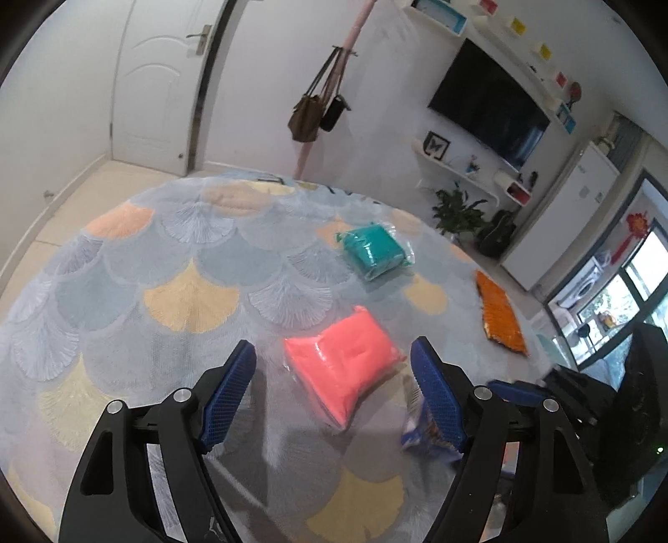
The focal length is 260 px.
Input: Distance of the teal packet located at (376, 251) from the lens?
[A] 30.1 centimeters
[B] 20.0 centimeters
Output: [B] 20.0 centimeters
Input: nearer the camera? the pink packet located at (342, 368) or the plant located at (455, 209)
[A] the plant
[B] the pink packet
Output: [B] the pink packet
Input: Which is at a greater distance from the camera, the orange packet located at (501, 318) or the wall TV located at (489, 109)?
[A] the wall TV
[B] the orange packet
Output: [A] the wall TV
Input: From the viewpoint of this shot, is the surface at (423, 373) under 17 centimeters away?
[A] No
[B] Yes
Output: [B] Yes
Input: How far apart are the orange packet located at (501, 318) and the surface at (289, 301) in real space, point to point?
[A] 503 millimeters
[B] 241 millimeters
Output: [B] 241 millimeters
